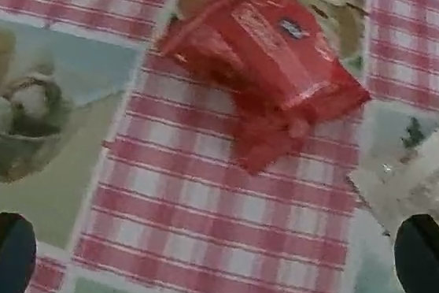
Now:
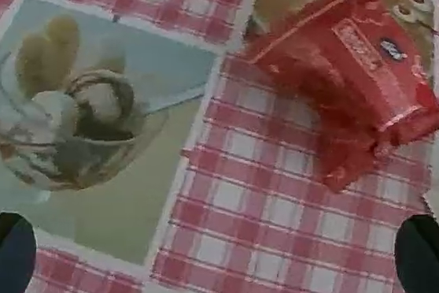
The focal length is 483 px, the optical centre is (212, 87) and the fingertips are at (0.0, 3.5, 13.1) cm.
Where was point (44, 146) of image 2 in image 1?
out of view
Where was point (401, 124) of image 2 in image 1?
[313, 102]
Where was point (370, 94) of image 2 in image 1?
[270, 74]
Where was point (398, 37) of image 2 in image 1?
[298, 16]
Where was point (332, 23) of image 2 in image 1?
[232, 8]
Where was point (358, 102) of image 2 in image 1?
[261, 83]
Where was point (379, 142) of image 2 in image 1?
[291, 122]
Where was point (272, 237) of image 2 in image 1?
[189, 220]
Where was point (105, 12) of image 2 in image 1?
[39, 21]
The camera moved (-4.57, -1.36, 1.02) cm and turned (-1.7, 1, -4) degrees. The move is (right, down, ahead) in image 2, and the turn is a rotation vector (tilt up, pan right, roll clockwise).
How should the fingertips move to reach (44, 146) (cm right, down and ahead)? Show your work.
Same point in image 1: out of view, so can't triangulate
Depth by eye ~ 21.8 cm
Right of the camera ~ -7.9 cm
Down from the camera ~ 2.8 cm
From the fingertips = (right, down, depth) - fingertips = (-7.9, 2.8, 21.8) - (0.0, 3.5, 13.1) = (-7.9, -0.7, 8.7) cm
Would the fingertips close on that exact spot? no
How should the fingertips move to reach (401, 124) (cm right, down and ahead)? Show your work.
Same point in image 1: (313, 102)
Lens distortion: too large to triangulate
Depth by eye ~ 20.7 cm
Right of the camera ~ 8.6 cm
Down from the camera ~ 1.7 cm
From the fingertips = (right, down, depth) - fingertips = (8.6, 1.7, 20.7) - (0.0, 3.5, 13.1) = (8.6, -1.8, 7.6) cm
Would the fingertips close on that exact spot? no
